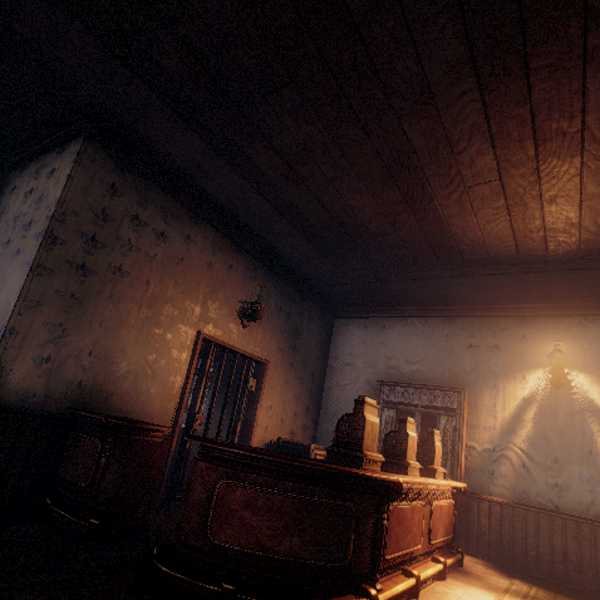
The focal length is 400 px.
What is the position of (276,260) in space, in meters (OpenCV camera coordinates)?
(-0.41, -0.68, 6.91)

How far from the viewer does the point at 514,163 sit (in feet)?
13.0

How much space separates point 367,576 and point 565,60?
403 centimetres

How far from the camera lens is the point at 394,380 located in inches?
302

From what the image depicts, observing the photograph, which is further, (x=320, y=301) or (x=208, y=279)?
(x=320, y=301)

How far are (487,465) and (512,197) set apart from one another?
4227mm

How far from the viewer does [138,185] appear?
186 inches

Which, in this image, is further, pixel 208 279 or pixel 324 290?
pixel 324 290

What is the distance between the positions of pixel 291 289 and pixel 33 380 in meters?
4.58

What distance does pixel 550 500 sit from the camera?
232 inches

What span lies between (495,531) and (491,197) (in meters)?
4.82

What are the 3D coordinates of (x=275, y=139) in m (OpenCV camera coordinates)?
(-0.26, -1.65, 4.14)

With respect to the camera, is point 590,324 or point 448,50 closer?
point 448,50

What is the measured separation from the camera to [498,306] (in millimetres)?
7130

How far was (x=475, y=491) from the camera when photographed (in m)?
6.37

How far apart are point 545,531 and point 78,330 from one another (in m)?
6.62

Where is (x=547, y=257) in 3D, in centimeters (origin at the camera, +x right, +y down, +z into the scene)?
(322, -55, 545)

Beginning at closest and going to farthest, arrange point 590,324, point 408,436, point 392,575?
1. point 392,575
2. point 408,436
3. point 590,324

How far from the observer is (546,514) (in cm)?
582

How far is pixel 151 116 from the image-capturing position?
4.09 m

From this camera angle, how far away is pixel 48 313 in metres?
3.81

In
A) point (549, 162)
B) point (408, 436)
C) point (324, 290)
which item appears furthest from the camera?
point (324, 290)

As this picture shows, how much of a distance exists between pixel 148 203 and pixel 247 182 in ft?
4.09
